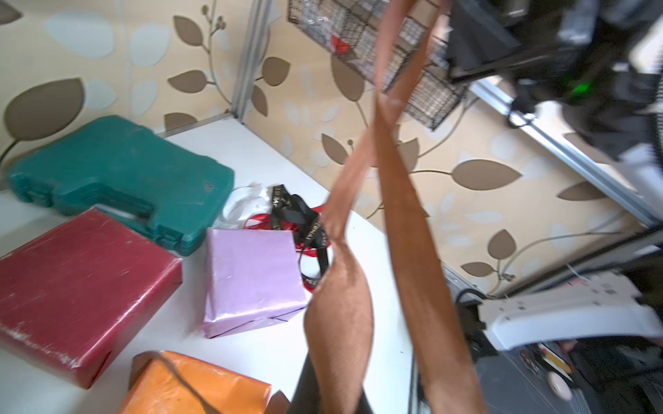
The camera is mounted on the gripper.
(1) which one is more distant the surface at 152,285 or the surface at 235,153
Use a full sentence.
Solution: Given the surface at 152,285 and the surface at 235,153, the farther one from the lens is the surface at 235,153.
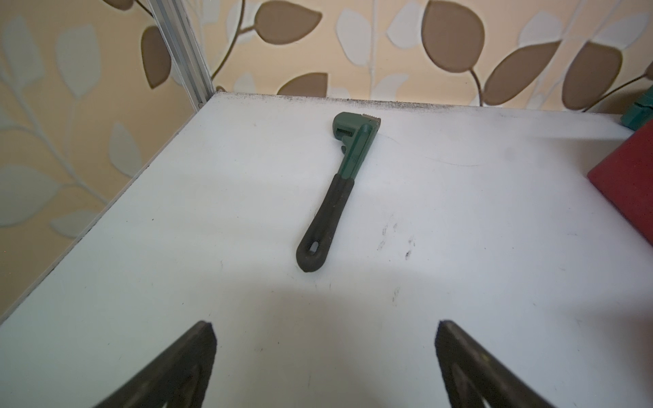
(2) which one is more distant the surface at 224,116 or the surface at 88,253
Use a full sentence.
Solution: Given the surface at 224,116 and the surface at 88,253, the farther one from the lens is the surface at 224,116.
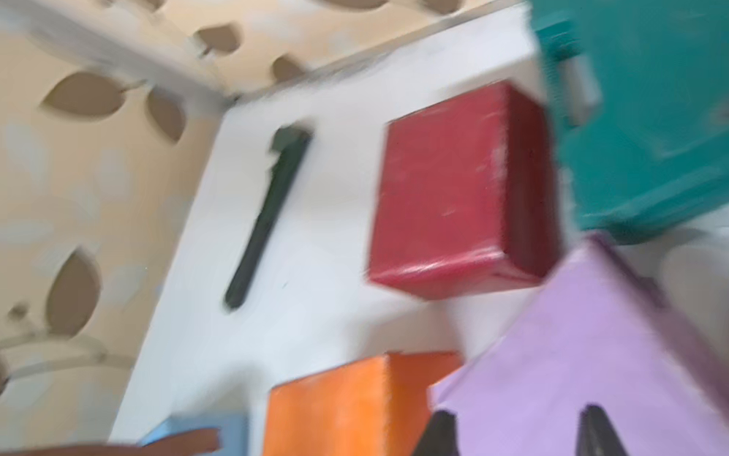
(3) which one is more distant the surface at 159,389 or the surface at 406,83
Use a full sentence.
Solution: Given the surface at 159,389 and the surface at 406,83, the farther one from the lens is the surface at 159,389.
